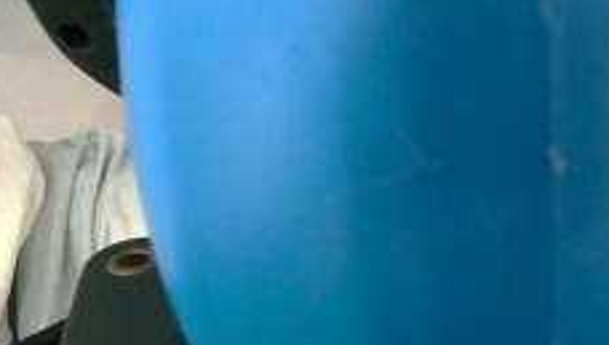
the spot at pixel (522, 86) range from camera:
0.045 m
camera depth of the spot at pixel (249, 242):
0.057 m
can see the blue wall:
1
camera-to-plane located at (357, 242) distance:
not visible
